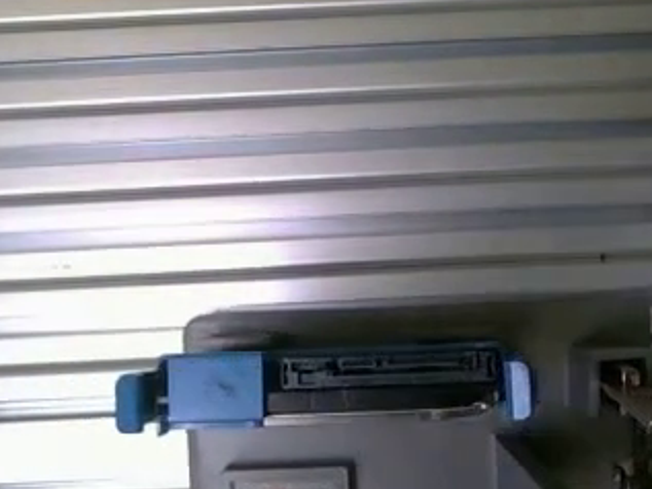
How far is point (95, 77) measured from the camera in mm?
396

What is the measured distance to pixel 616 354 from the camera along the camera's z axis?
1.079 feet

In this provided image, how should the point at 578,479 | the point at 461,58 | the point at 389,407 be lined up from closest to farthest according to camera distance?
the point at 389,407
the point at 578,479
the point at 461,58

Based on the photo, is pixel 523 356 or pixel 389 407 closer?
pixel 389 407

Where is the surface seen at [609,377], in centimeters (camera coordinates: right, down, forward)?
(11.8, 5.5, 32.5)

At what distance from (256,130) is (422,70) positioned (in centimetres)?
8.2

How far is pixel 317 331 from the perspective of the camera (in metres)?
0.38

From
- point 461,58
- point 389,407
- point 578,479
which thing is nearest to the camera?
point 389,407

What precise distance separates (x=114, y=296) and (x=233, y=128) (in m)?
0.10

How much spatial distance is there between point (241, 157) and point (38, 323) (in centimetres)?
12.4

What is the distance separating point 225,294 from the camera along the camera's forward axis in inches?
15.15

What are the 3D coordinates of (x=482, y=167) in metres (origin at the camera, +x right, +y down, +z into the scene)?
(0.073, -0.035, 0.381)

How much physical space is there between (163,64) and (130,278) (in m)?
0.10

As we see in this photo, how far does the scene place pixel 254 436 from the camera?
0.37 metres

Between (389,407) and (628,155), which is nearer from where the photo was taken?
(389,407)

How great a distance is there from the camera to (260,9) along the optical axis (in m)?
0.39

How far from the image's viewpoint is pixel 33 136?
39.6 cm

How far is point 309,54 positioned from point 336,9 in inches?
0.95

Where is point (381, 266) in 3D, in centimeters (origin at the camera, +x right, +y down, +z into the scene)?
(2.6, 1.1, 38.1)

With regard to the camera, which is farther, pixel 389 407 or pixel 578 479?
pixel 578 479

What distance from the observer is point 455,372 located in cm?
22.3

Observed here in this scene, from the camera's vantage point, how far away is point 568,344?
36.8 cm

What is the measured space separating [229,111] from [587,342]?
19.8 cm
